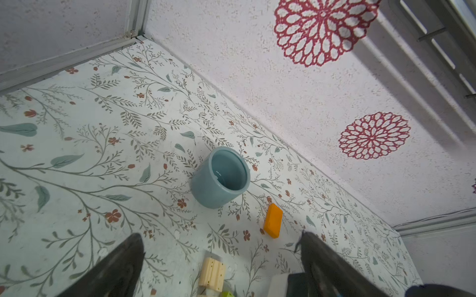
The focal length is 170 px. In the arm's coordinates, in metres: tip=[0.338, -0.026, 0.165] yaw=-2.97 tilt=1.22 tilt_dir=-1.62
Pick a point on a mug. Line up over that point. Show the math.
Mug: pixel (203, 191)
Going straight down, the gripper lands at: (151, 270)
Gap right in the picture ≈ 0.042 m
Gap up in the picture ≈ 0.091 m
Picture right, in the arm's axes = (cos(yaw), sin(yaw)) = (cos(-2.97), sin(-2.97)) = (-0.985, -0.171)
Picture up, in the arm's axes = (-sin(yaw), cos(yaw)) = (0.171, -0.985)
Move = gap right × picture right + gap up × picture up = 0.042 × (-0.985, -0.171) + 0.091 × (0.171, -0.985) = (-0.026, -0.097) m
Target = tip + move = (0.338, -0.026) + (-0.026, -0.097) = (0.312, -0.123) m
Length of the move = √((-0.026)² + (-0.097)²) = 0.100 m
Lined up before the move (within 0.02 m)? 0.100 ≥ 0.02, so no
